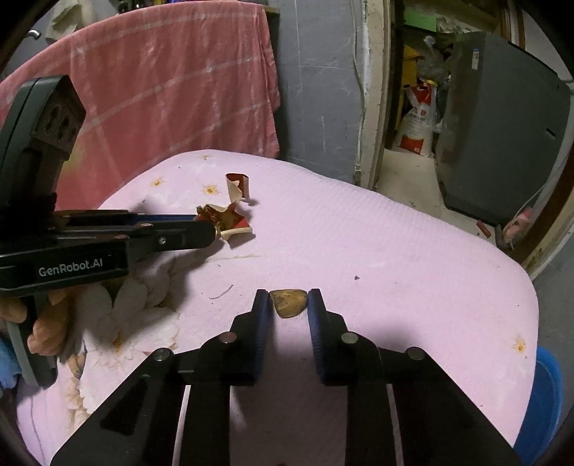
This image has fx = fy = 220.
1. How far apart, point to point, are the small brown scrap @ (x=288, y=303) and pixel (x=149, y=83), in meters? Answer in JSON.
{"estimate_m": 0.329}
2. Distance from camera to the pink cloth @ (x=394, y=251): does it exceed 0.058 metres? Answer in JSON.
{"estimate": true}
3. Note to self: check how much farther pixel (x=149, y=83) is from the camera than the small brown scrap @ (x=288, y=303). Report lengths in meters. Answer in JSON.
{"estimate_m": 0.091}
4. Check: pixel (x=358, y=381) nearer than 0.1 metres to camera? Answer in JSON.
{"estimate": true}
5. So how far is pixel (x=311, y=198) from the pink cloth @ (x=394, y=251), in meters? Answer in JSON.
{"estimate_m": 0.077}
6. Nearer to camera: pixel (x=311, y=198), or pixel (x=336, y=324)? Answer in JSON.
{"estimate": "pixel (x=336, y=324)"}
